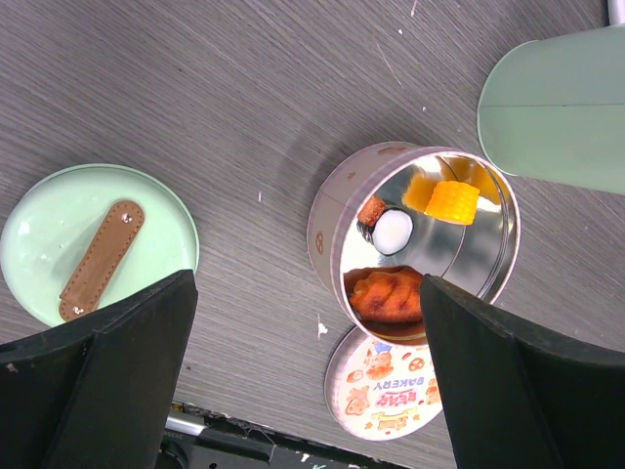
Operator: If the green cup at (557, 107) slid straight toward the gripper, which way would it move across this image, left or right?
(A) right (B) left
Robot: B
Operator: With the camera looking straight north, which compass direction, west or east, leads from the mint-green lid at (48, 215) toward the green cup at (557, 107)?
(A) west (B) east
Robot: B
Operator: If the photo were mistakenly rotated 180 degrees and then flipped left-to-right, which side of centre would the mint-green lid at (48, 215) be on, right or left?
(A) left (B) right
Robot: A
